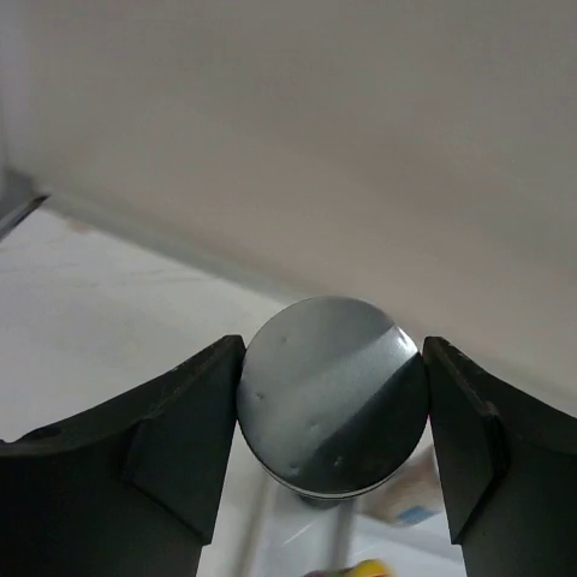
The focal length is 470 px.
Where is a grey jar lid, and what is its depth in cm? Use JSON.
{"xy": [334, 390], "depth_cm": 13.6}
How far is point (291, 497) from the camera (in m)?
0.510
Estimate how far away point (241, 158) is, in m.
0.558
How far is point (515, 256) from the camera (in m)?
0.597
